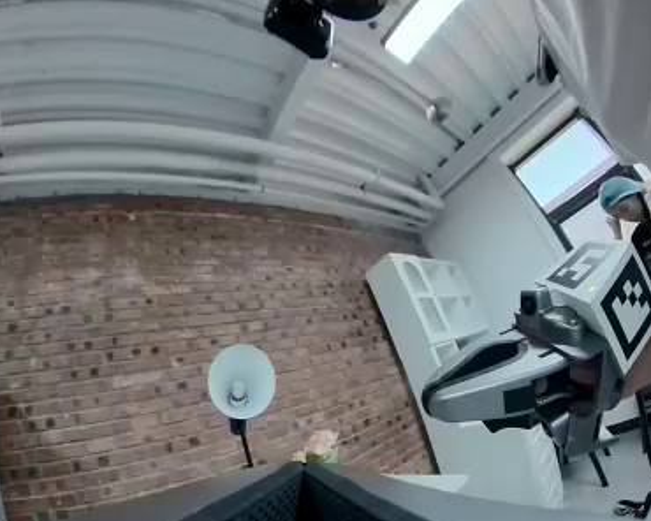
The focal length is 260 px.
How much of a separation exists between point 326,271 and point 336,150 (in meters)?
1.082

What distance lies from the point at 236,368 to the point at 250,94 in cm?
173.2

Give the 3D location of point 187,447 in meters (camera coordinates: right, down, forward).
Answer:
(-0.536, 0.704, 0.772)

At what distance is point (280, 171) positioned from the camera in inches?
69.12

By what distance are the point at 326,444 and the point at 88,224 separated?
152.0 cm

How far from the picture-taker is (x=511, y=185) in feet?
7.759

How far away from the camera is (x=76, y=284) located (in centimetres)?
90.7

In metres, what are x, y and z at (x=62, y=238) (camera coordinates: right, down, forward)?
(-1.262, -0.194, 0.985)

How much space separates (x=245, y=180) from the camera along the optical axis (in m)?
1.727

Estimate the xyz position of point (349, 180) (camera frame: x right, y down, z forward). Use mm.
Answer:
(190, -638, 2176)

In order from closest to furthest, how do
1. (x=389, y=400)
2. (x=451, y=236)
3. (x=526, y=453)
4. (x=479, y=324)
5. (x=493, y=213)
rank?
(x=526, y=453) → (x=389, y=400) → (x=479, y=324) → (x=493, y=213) → (x=451, y=236)

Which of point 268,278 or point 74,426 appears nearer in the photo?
point 74,426

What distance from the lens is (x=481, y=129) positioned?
2537 millimetres

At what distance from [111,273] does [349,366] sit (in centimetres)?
135.3

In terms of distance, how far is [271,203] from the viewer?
1.960 metres

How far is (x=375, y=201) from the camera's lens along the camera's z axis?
233.9cm

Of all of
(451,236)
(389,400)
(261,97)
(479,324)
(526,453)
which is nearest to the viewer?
(526,453)

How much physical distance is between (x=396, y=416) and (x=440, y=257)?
187.3 cm

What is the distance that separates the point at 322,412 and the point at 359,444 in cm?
28.5

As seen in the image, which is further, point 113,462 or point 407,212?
point 407,212

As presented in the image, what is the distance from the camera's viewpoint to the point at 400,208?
2545mm

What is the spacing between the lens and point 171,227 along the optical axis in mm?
1376

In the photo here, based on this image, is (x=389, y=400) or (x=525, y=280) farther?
(x=525, y=280)
